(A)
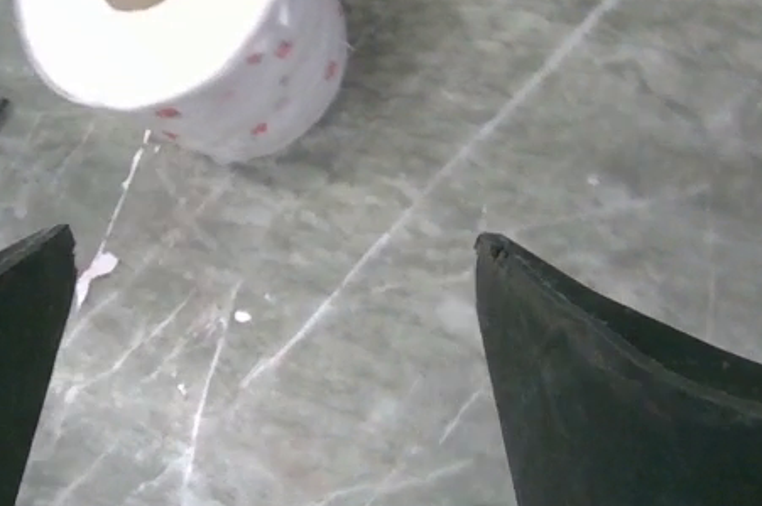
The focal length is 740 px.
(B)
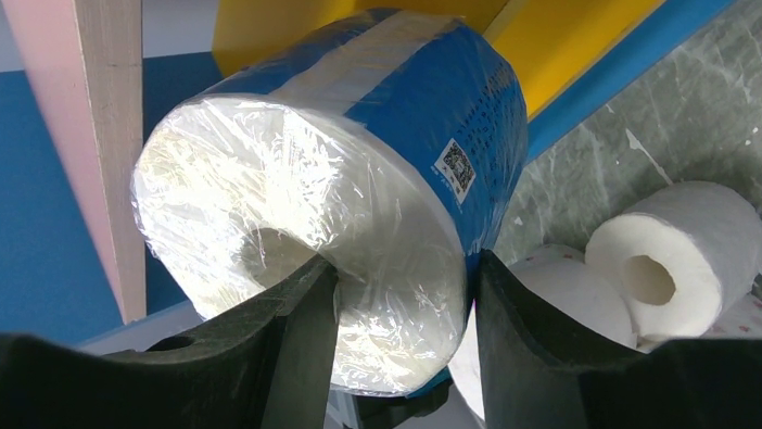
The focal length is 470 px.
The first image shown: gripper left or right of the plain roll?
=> right
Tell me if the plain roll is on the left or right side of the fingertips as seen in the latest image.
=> right
